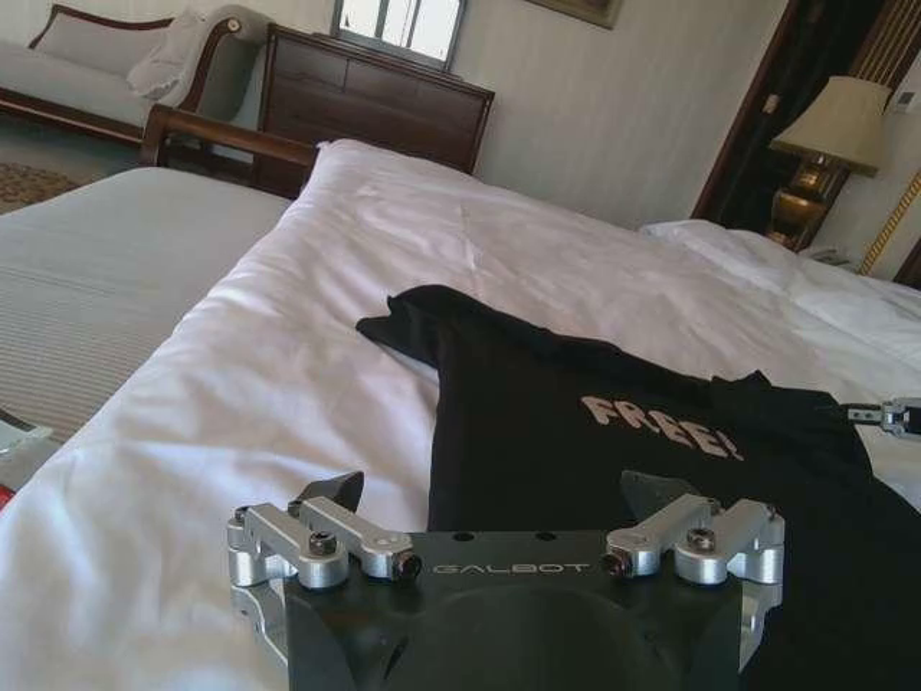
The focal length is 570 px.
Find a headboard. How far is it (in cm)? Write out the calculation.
Pixel: (331, 89)
Edges: (265, 78), (483, 129)
Span in the image = √((483 - 265)² + (129 - 78)²) = 224 px
Actual span ≈ 113.7 cm
Distance = focal length × actual span / span in the image = 570 × 113.7 / 224 = 289.3 cm
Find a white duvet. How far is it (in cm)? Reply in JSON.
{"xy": [264, 399], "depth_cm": 41.0}
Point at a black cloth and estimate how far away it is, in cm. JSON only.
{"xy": [544, 413], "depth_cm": 48.7}
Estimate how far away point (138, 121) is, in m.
2.65
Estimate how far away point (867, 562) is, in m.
0.45
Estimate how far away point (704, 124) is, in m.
3.56
